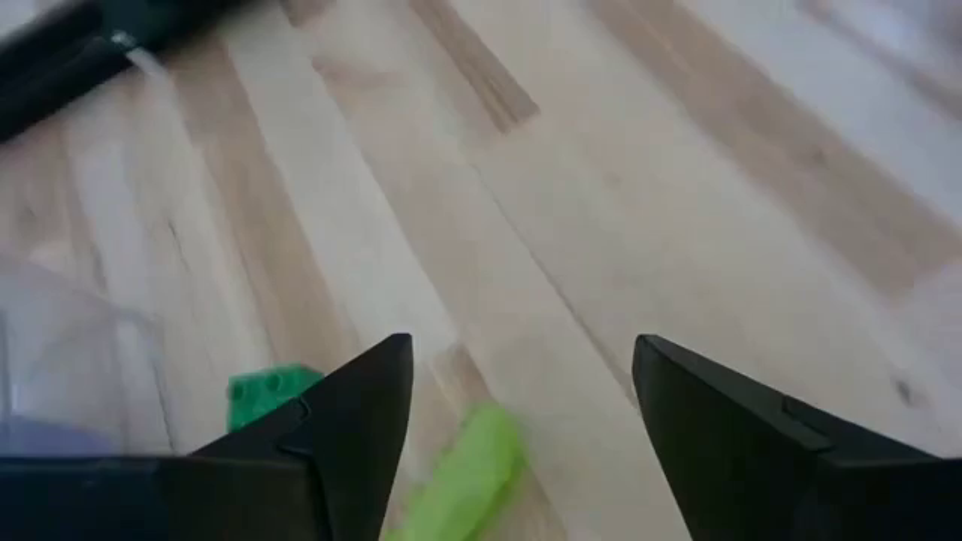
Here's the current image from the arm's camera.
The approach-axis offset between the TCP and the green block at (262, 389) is 6.8 cm.
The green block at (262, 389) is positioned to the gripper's left.
